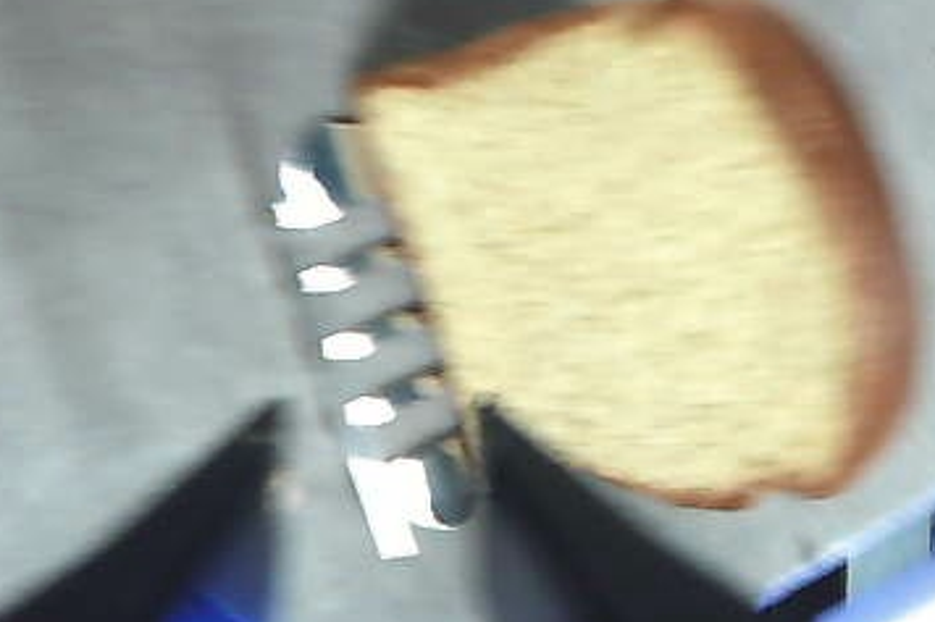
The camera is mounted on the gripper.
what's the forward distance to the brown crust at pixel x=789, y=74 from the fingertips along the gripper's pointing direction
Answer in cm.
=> 18.2 cm
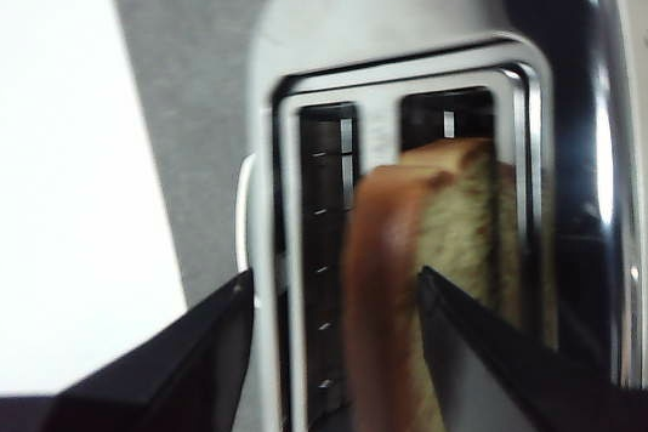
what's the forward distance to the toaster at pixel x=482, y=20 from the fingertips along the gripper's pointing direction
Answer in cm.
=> 6.4 cm
